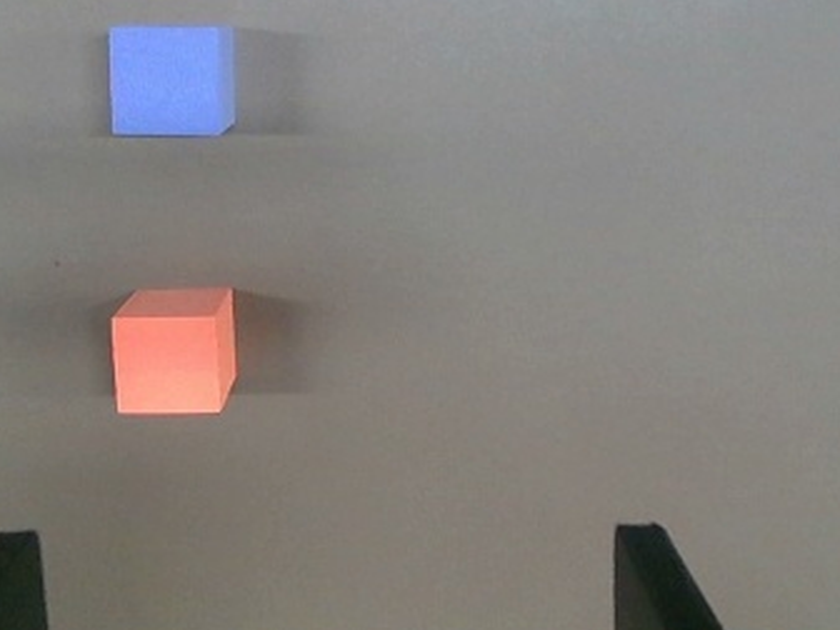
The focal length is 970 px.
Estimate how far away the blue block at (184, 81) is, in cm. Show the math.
Physical span ≈ 6.7 cm
Opposite edges: (111, 81), (233, 81)
Apparent span = 233 − 111 = 122 px
Distance = focal length × physical span ÷ apparent span = 970 × 6.7 ÷ 122 = 53.3 cm
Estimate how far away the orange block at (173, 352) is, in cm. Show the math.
Physical span ≈ 7.4 cm
Opposite edges: (171, 292), (177, 414)
Apparent span = √((177 − 171)² + (414 − 292)²) = 122 px
Distance = focal length × physical span ÷ apparent span = 970 × 7.4 ÷ 122 = 58.8 cm
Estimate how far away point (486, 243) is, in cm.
61.5
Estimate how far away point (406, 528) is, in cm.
65.4
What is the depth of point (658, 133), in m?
0.60
